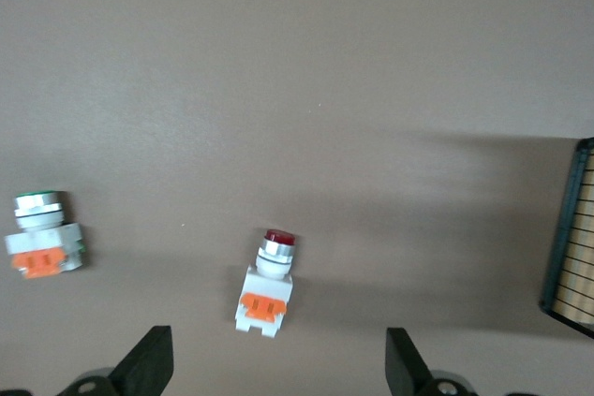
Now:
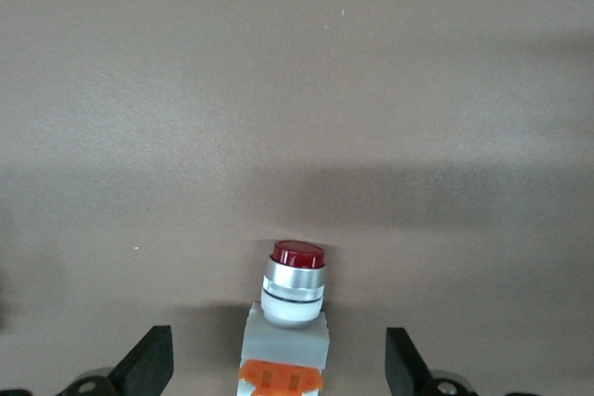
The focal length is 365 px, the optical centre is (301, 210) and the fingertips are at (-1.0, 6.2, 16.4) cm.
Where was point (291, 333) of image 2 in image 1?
[271, 280]
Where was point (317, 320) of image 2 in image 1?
[286, 274]
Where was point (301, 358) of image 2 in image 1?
[275, 293]
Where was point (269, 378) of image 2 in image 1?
[256, 304]
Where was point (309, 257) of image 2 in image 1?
[286, 239]
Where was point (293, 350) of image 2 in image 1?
[272, 289]
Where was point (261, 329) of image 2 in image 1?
[255, 276]
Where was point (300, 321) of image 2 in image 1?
[277, 273]
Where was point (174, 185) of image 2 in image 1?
[210, 190]
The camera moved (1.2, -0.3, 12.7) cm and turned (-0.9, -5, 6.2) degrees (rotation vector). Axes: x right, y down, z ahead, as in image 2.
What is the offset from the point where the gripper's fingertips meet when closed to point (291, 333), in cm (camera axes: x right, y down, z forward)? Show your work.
Match in image 1: (271, 280)
Lens distortion: small
Corrected for the turn = (271, 280) rotated by (0.9, 5, -6.2) degrees = (310, 275)
Disparity in y = 275 - 333 = -58 px
Pixels from centre = 275 - 210 = 65 px
Depth = (focal length * move down - pixels from centre * move ahead) / disparity = (365 * (-0.3) - 65 * 12.7) / (-58) = (-109.5 - 825.5) / (-58) = -935 / (-58) = 16.1 cm
Right of the camera = (x - centre x) * depth / focal length = (291 - 301) * 16.1 / 365 = -0.4 cm
Down from the camera = (y - centre y) * depth / focal length = (333 - 210) * 16.1 / 365 = 5.4 cm
Offset = (right, down, depth) - fingertips = (-0.4, 5.4, 16.1) - (-1.0, 6.2, 16.4) = (0.6, -0.8, -0.3) cm
If I closed now, would that point be between the fingertips? yes
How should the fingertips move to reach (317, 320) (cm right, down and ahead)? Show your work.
Match in image 1: (286, 274)
Lens distortion: small
Corrected for the turn = (286, 274) rotated by (0.9, 5, -6.2) degrees = (324, 268)
Disparity in y = 268 - 320 = -52 px
Pixels from centre = 268 - 210 = 58 px
Depth = (focal length * move down - pixels from centre * move ahead) / disparity = (365 * (-0.3) - 58 * 12.7) / (-52) = (-109.5 - 736.6) / (-52) = -846.1 / (-52) = 16.3 cm
Right of the camera = (x - centre x) * depth / focal length = (317 - 301) * 16.3 / 365 = 0.7 cm
Down from the camera = (y - centre y) * depth / focal length = (320 - 210) * 16.3 / 365 = 4.9 cm
Offset = (right, down, depth) - fingertips = (0.7, 4.9, 16.3) - (-1.0, 6.2, 16.4) = (1.7, -1.3, -0.1) cm
If I closed now, would that point be between the fingertips? maybe
